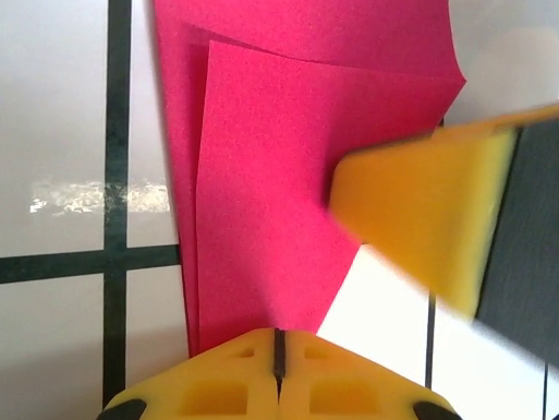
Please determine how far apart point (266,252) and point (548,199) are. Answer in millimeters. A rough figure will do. 54
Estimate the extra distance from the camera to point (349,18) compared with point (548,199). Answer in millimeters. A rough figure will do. 33
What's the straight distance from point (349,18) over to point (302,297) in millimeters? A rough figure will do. 69
